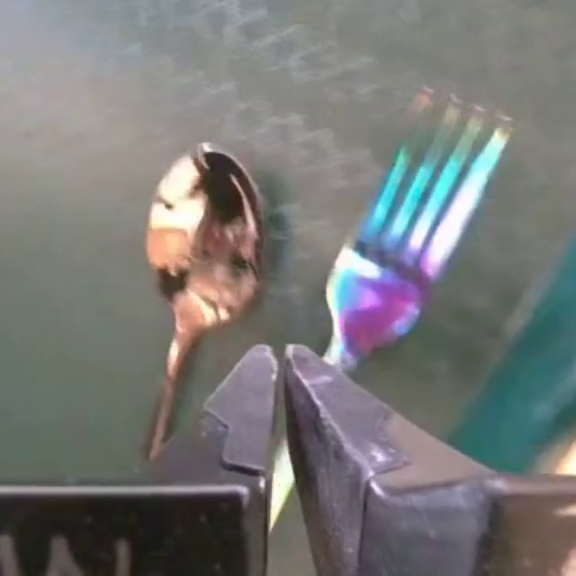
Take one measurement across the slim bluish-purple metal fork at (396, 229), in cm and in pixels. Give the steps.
Real size ≈ 2.5 cm
Edge pixels: (365, 214), (450, 255)
Size in pixels = sqrt((450 - 365)^2 + (255 - 214)^2) = 94 px
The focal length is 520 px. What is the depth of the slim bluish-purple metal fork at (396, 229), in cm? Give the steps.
Depth = focal length * real size / size in pixels = 520 * 2.5 / 94 = 13.8 cm
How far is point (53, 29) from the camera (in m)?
0.17
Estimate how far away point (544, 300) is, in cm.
13.5
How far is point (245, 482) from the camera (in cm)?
5.6
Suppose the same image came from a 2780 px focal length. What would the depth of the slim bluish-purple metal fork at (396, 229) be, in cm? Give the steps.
Depth = focal length * real size / size in pixels = 2780 * 2.5 / 94 = 73.9 cm
